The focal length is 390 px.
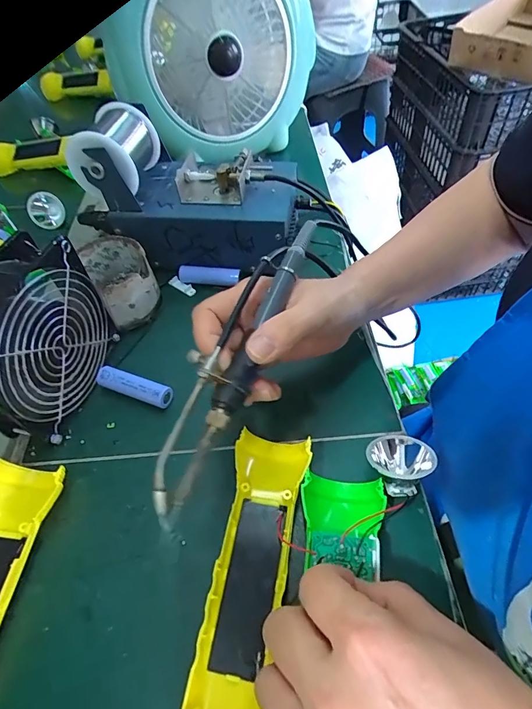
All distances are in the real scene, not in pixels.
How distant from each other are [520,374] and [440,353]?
986 mm

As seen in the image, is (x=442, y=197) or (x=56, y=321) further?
(x=442, y=197)

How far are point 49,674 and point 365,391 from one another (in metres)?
0.276

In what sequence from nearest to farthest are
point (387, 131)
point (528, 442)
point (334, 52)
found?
1. point (528, 442)
2. point (334, 52)
3. point (387, 131)

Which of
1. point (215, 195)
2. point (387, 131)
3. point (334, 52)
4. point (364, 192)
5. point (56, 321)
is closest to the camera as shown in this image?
point (56, 321)

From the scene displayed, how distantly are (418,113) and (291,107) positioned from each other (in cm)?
84.8

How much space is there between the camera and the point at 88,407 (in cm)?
33.0

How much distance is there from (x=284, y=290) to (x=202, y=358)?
2.87 inches

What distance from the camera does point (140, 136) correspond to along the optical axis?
1.272 feet

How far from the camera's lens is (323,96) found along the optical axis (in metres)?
1.269

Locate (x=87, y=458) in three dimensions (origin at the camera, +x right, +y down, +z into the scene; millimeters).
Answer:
(-139, 81, 300)

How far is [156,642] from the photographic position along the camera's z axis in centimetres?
22.7

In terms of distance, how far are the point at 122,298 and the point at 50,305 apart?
79 millimetres

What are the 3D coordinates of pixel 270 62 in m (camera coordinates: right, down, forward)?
(0.007, -0.437, 0.579)

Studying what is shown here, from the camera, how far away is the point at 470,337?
3.546 feet

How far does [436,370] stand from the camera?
1.081 m

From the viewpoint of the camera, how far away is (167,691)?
0.705 feet

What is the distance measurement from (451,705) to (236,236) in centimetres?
35.0

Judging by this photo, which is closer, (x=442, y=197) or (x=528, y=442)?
(x=528, y=442)

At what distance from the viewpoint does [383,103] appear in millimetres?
1423

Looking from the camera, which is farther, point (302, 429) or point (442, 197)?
point (442, 197)

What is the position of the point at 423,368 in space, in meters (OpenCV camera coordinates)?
(0.442, 0.040, 1.087)

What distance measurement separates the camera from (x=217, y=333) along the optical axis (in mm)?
236
